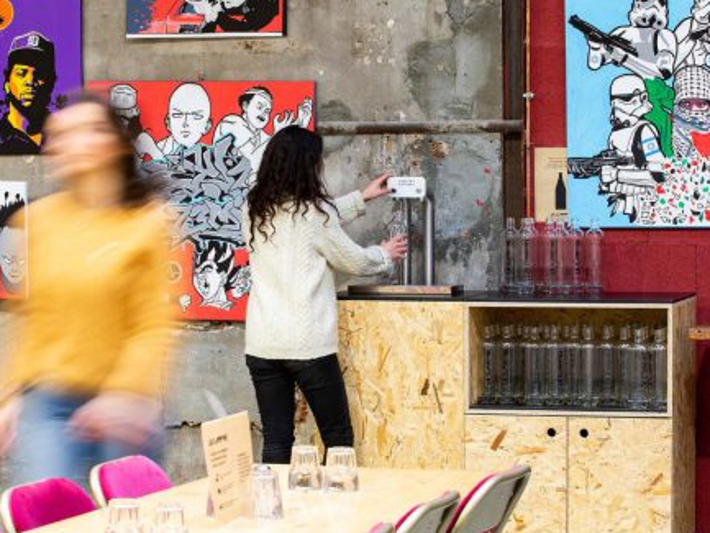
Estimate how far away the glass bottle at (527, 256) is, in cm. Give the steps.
Opposite edges: (528, 217), (525, 294)
Actual span ≈ 33.9 cm
Apparent span = √((528 − 525)² + (294 − 217)²) = 77 px
Focal length ≈ 1670 px
Distance = focal length × actual span ÷ apparent span = 1670 × 33.9 ÷ 77 = 735.2 cm
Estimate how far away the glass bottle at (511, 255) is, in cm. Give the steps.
Opposite edges: (513, 218), (509, 293)
Actual span ≈ 33.5 cm
Apparent span = √((513 − 509)² + (293 − 218)²) = 75 px
Distance = focal length × actual span ÷ apparent span = 1670 × 33.5 ÷ 75 = 745.9 cm
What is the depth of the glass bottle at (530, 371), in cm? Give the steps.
Opposite edges: (531, 325), (531, 406)
Actual span ≈ 34.4 cm
Apparent span = 406 − 325 = 81 px
Distance = focal length × actual span ÷ apparent span = 1670 × 34.4 ÷ 81 = 709.2 cm
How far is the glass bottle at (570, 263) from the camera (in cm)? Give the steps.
Opposite edges: (570, 226), (568, 293)
Actual span ≈ 29.6 cm
Apparent span = √((570 − 568)² + (293 − 226)²) = 67 px
Distance = focal length × actual span ÷ apparent span = 1670 × 29.6 ÷ 67 = 737.8 cm
